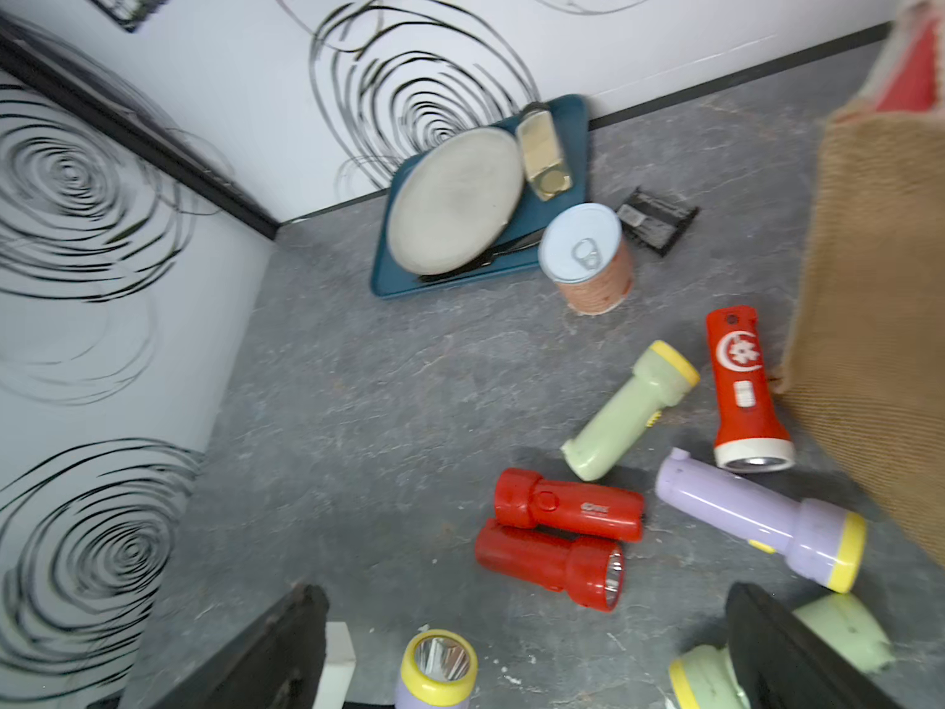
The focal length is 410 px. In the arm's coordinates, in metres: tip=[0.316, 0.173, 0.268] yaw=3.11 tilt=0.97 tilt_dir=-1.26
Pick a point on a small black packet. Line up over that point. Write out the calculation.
Small black packet: at (653, 220)
Going straight down, the gripper lands at: (681, 584)
Error right in the picture ~ 0.018 m, after correcting for the viewing angle (in raw pixels, the point is left of the landing spot)
Error up in the picture ~ 0.294 m
Picture right, in the arm's axes = (cos(yaw), sin(yaw)) = (cos(3.11), sin(3.11)) = (-1.000, 0.032)
Picture up, in the arm's axes = (-sin(yaw), cos(yaw)) = (-0.032, -1.000)
Move = error right * picture right + error up * picture up = 0.018 * (-1.000, 0.032) + 0.294 * (-0.032, -1.000) = (-0.027, -0.293) m
New position = tip + move = (0.316, 0.173) + (-0.027, -0.293) = (0.289, -0.120) m
Length of the move = sqrt((-0.027)**2 + (-0.293)**2) = 0.294 m
Lined up before moving (within 0.02 m)? 0.294 >= 0.02, so no
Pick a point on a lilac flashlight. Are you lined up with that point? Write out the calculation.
Lilac flashlight: at (814, 531)
Going straight down, the gripper lands at: (681, 584)
Error right in the picture ~ 0.086 m
Error up in the picture ~ 0.029 m
Picture right, in the arm's axes = (cos(yaw), sin(yaw)) = (cos(3.11), sin(3.11)) = (-1.000, 0.032)
Picture up, in the arm's axes = (-sin(yaw), cos(yaw)) = (-0.032, -1.000)
Move = error right * picture right + error up * picture up = 0.086 * (-1.000, 0.032) + 0.029 * (-0.032, -1.000) = (-0.087, -0.026) m
New position = tip + move = (0.316, 0.173) + (-0.087, -0.026) = (0.229, 0.147) m
Length of the move = sqrt((-0.087)**2 + (-0.026)**2) = 0.091 m
Lined up (within 0.02 m)? 0.091 >= 0.02, so no
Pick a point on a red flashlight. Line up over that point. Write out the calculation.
Red flashlight: at (579, 567)
Going straight down, the gripper lands at: (681, 584)
Error right in the picture ~ -0.063 m
Error up in the picture ~ 0.010 m
Picture right, in the arm's axes = (cos(yaw), sin(yaw)) = (cos(3.11), sin(3.11)) = (-1.000, 0.032)
Picture up, in the arm's axes = (-sin(yaw), cos(yaw)) = (-0.032, -1.000)
Move = error right * picture right + error up * picture up = -0.063 * (-1.000, 0.032) + 0.010 * (-0.032, -1.000) = (0.063, -0.012) m
New position = tip + move = (0.316, 0.173) + (0.063, -0.012) = (0.379, 0.161) m
Length of the move = sqrt(0.063**2 + (-0.012)**2) = 0.064 m
Lined up before moving (within 0.02 m)? 0.064 >= 0.02, so no
